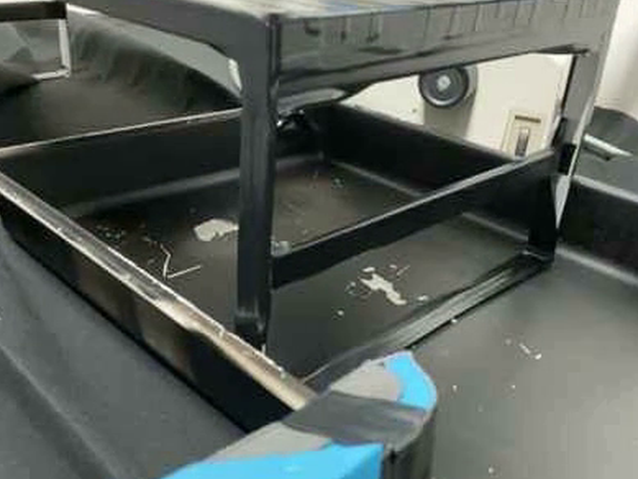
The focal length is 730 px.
Q: Point to a black tray, then give the depth in inches. Don't guess: give "n/a" if it isn't shown.
A: (601,394), 12.3 inches
